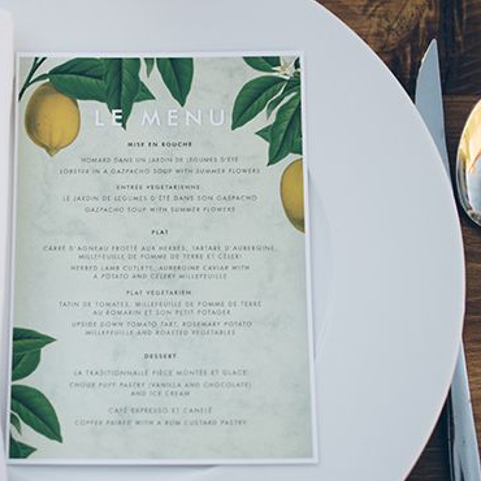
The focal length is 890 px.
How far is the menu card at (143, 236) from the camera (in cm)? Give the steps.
Endpoints: (156, 57), (156, 466)
Physical span ≈ 23.7 cm
Apparent span = 466 - 57 = 409 px
Distance from the camera = focal length · physical span / apparent span = 890 · 23.7 / 409 = 51.6 cm
